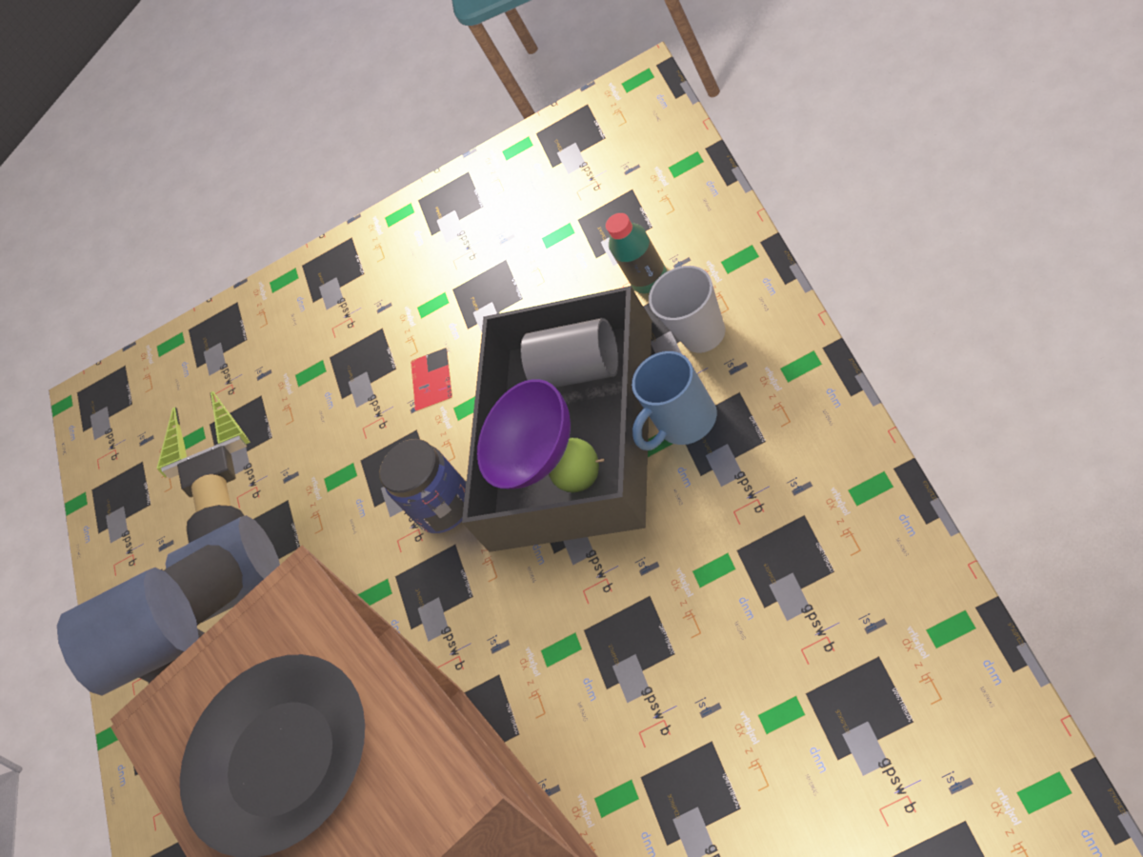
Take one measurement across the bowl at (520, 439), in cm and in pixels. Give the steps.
Physical size: about 13.2 cm
Endpoints: (483, 476), (562, 398)
Apparent size = sqrt((562 - 483)^2 + (476 - 398)^2) = 111 px
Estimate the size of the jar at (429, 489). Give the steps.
Physical size: about 12.2 cm
Endpoints: (391, 449), (460, 521)
Apparent size = sqrt((460 - 391)^2 + (521 - 449)^2) = 100 px
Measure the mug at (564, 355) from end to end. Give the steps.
Physical size: about 12.1 cm
Endpoints: (523, 364), (616, 345)
Apparent size = sqrt((616 - 523)^2 + (364 - 345)^2) = 95 px
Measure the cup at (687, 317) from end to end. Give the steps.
Physical size: about 10.4 cm
Endpoints: (673, 269), (698, 351)
Apparent size = sqrt((698 - 673)^2 + (351 - 269)^2) = 86 px
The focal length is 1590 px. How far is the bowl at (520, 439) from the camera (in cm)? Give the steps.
Depth = focal length * physical size / apparent size = 1590 * 13.2 / 111 = 189.1 cm
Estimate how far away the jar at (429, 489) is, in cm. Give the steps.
Depth = focal length * physical size / apparent size = 1590 * 12.2 / 100 = 194.0 cm
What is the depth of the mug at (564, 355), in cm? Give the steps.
Depth = focal length * physical size / apparent size = 1590 * 12.1 / 95 = 202.5 cm
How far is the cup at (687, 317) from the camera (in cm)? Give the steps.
Depth = focal length * physical size / apparent size = 1590 * 10.4 / 86 = 192.3 cm
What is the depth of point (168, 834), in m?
1.873
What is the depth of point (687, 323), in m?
1.878
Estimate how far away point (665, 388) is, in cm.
190.0
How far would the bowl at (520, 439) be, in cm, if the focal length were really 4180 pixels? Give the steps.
Depth = focal length * physical size / apparent size = 4180 * 13.2 / 111 = 497.1 cm
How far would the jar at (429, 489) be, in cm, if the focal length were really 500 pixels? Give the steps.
Depth = focal length * physical size / apparent size = 500 * 12.2 / 100 = 61.0 cm
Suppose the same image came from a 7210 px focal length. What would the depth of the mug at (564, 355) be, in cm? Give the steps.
Depth = focal length * physical size / apparent size = 7210 * 12.1 / 95 = 918.3 cm
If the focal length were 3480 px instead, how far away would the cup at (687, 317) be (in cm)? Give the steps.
Depth = focal length * physical size / apparent size = 3480 * 10.4 / 86 = 420.8 cm
